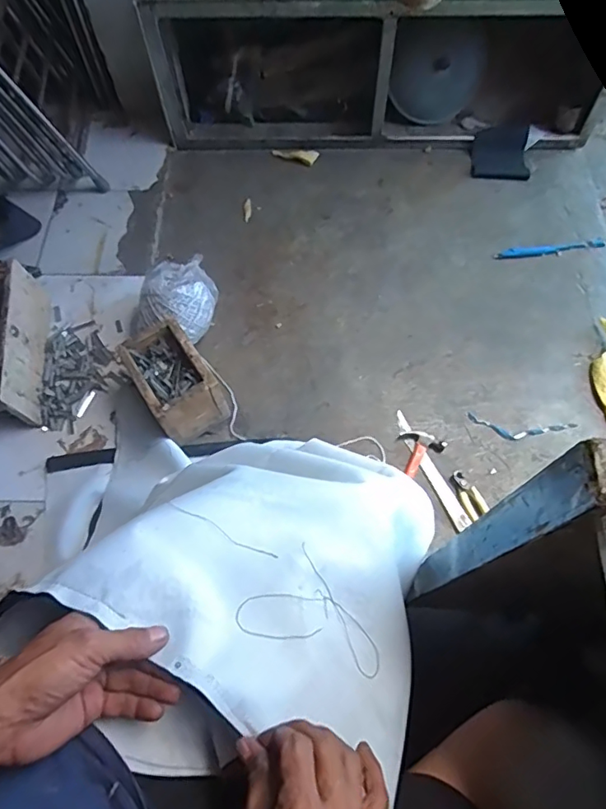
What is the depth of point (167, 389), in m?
1.065
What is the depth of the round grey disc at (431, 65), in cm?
143.8
